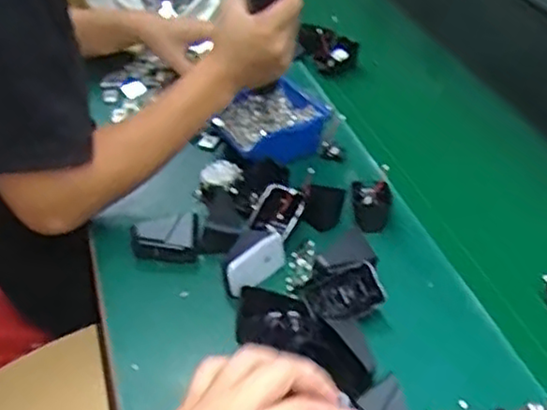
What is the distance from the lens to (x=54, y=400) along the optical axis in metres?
0.703

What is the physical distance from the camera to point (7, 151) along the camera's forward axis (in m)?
0.778

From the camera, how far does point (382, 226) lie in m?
0.724

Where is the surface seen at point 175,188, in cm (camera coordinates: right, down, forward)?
(-10.6, -1.8, 73.0)

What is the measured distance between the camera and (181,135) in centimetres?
70.6

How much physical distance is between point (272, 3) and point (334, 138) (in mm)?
204

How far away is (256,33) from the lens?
66.1cm

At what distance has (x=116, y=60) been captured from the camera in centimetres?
95.6

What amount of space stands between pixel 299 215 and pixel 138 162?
0.175 m

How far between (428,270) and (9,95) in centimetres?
48.1

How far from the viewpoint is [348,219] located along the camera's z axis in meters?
0.723

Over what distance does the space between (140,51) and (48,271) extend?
345 millimetres

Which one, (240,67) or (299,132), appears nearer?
(240,67)

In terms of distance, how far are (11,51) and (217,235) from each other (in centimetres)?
27.6

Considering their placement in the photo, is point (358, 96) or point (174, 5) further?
point (174, 5)

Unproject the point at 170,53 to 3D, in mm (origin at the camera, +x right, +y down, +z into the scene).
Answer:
(-142, -208, 929)

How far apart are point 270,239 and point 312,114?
0.650ft

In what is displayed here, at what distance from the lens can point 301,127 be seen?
0.782m

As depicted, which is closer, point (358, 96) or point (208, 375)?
point (208, 375)

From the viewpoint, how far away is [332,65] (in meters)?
0.978

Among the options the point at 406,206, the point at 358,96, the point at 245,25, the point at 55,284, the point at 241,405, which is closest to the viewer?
the point at 241,405

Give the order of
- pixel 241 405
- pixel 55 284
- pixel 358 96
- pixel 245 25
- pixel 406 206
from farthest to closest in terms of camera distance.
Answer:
pixel 55 284 > pixel 358 96 > pixel 406 206 > pixel 245 25 > pixel 241 405

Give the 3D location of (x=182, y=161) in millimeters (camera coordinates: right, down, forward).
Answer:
(-98, -47, 728)
